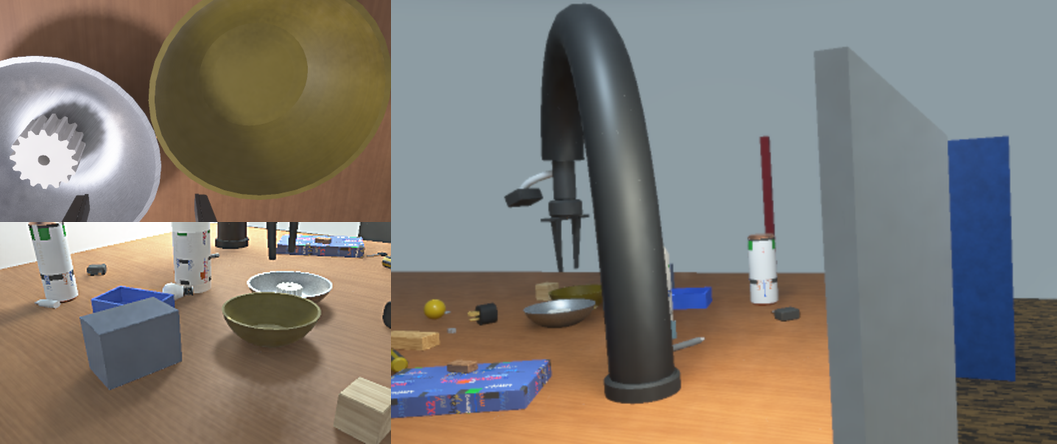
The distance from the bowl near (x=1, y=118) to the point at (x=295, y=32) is 181 mm.
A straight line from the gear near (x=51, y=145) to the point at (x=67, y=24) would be 69 mm long.
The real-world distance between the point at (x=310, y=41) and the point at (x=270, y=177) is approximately 80 mm.
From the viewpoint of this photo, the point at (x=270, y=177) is 227 mm away.
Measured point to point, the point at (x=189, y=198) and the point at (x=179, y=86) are 89 mm apart.
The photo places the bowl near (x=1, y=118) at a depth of 224 mm.
